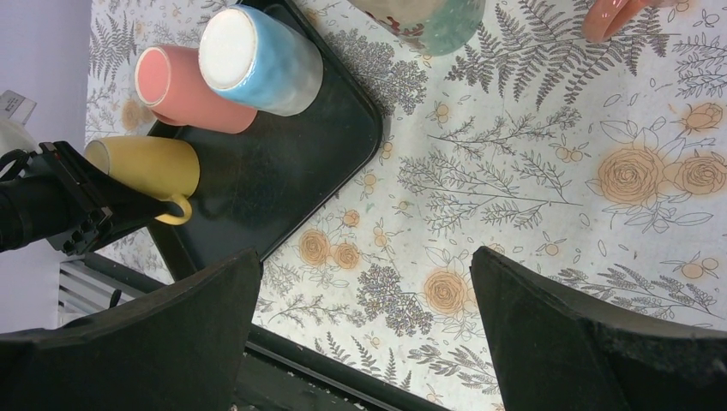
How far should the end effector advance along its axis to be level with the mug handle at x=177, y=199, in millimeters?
219mm.

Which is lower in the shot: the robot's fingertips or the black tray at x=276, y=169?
The robot's fingertips.

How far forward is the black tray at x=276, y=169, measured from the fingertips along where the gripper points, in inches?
8.7in.

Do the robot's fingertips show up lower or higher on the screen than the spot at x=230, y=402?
Higher.

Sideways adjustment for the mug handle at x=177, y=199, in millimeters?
Left 232mm.

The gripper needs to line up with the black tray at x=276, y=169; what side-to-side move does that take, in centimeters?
Left 10.1cm.

